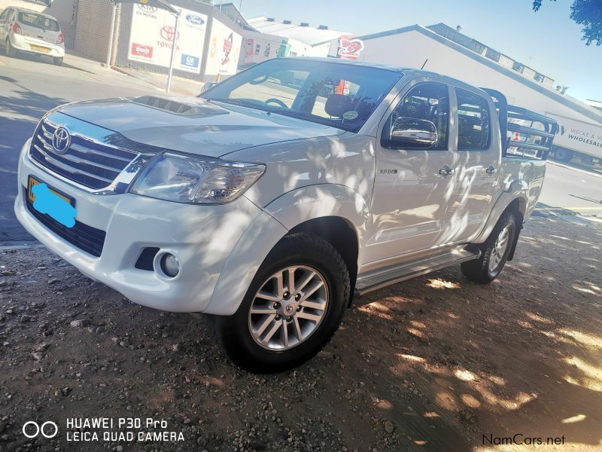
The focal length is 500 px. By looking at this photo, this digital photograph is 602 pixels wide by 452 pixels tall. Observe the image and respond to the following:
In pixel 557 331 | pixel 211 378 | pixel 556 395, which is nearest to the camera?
pixel 211 378

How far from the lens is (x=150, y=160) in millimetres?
2451

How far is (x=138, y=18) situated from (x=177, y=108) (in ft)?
71.9

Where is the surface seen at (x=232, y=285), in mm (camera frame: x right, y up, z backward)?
(-337, -292, -2479)

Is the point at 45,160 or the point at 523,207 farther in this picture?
the point at 523,207

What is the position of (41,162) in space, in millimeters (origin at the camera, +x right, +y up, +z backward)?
(-1530, 374, -2949)

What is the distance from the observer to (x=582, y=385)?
376 cm

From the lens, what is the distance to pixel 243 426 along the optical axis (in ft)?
8.38

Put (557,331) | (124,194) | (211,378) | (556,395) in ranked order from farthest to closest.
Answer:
(557,331) > (556,395) > (211,378) > (124,194)

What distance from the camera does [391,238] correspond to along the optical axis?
353cm

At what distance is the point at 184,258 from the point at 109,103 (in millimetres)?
1402

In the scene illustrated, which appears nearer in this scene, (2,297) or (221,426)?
(221,426)

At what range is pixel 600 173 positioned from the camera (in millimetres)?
30234

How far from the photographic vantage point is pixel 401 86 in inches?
138

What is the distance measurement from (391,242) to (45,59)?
19.2m

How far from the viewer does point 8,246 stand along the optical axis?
159 inches

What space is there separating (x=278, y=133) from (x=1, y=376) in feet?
6.32

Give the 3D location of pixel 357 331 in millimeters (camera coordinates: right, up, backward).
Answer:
(427, -800, -3820)

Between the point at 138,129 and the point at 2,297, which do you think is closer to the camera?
the point at 138,129

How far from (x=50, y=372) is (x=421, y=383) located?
7.32 ft

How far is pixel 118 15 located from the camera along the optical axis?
2120 cm

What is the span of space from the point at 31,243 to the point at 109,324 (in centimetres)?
151

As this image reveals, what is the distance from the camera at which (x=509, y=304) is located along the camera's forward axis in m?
5.16
